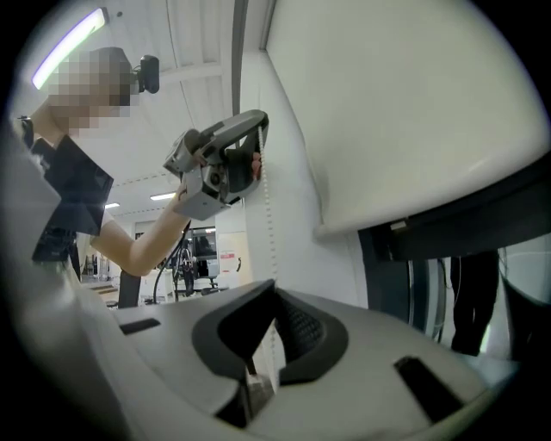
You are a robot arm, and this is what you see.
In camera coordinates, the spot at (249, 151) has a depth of 0.2 m.
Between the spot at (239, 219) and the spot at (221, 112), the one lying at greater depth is the spot at (239, 219).
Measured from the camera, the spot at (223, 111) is 1.3 m away.
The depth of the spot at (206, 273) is 3.3 m.
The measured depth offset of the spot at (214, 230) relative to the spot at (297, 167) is 3.4 m.
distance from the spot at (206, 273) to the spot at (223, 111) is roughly 3.8 m
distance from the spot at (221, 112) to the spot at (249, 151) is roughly 1.7 m
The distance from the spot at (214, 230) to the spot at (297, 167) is 3.9 m.
